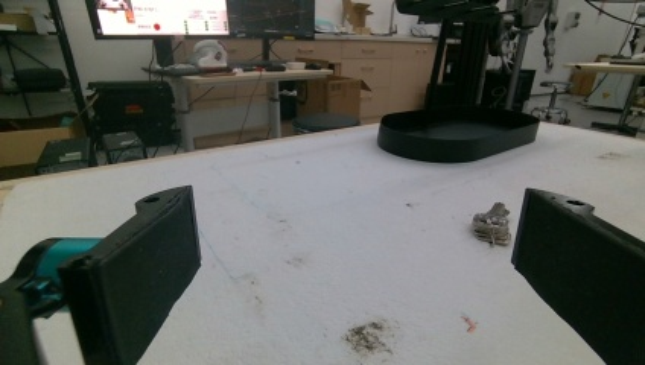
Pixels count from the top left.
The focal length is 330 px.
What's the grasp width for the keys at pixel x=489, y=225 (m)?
approx. 0.029 m
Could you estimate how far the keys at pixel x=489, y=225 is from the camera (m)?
approx. 0.253 m
